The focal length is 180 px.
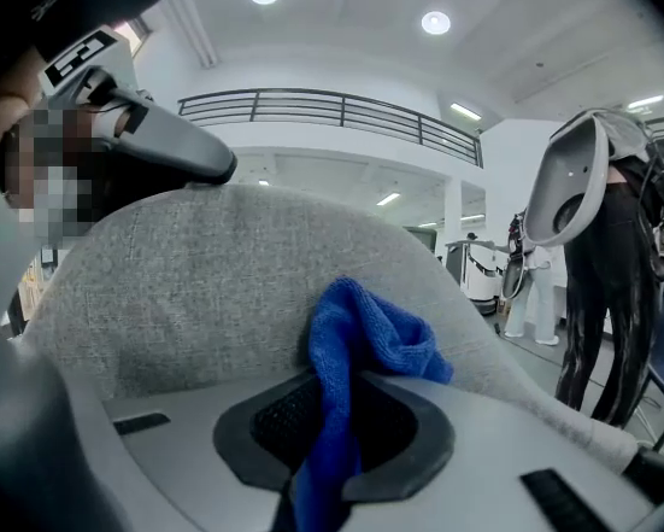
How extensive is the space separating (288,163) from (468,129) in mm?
4387

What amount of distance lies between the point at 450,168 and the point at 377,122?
5.368 feet

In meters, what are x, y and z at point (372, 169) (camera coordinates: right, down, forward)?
(0.867, -2.108, 3.676)

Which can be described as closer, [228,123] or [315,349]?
[315,349]

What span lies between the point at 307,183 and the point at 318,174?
2.071 ft

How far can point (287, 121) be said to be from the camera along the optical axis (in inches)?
106.49

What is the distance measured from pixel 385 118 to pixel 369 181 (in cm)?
157.7

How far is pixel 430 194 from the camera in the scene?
4538 mm

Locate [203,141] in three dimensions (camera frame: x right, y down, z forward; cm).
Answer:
(-8.2, -7.9, 9.1)

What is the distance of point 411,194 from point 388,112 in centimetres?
242.8

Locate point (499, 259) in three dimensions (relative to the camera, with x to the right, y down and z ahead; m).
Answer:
(2.723, -0.137, 2.309)

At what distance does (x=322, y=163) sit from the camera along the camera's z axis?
3.611m

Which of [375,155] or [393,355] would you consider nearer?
[393,355]

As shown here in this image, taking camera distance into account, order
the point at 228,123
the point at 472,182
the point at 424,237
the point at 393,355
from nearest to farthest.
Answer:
the point at 393,355, the point at 424,237, the point at 228,123, the point at 472,182

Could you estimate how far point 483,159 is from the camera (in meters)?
2.977

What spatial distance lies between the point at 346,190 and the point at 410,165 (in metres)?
2.250

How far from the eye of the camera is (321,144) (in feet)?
8.698

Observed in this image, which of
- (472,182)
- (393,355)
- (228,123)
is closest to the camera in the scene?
(393,355)

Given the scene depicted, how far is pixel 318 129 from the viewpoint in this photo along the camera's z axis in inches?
103.18

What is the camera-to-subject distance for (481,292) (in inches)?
83.64

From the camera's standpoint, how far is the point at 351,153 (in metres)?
2.755

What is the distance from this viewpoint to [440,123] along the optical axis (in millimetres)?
2988

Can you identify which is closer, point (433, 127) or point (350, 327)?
point (350, 327)
